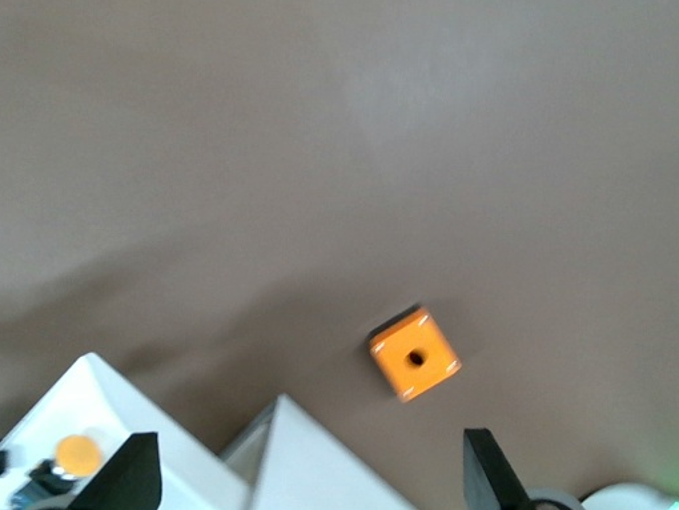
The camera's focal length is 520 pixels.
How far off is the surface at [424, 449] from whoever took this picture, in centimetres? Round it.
68 cm
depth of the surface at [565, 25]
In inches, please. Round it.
23 in
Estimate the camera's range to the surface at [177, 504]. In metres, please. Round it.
0.41 m
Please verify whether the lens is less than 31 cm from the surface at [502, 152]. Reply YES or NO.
NO
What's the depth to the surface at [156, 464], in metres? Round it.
0.15 m
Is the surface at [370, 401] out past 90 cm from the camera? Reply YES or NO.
NO
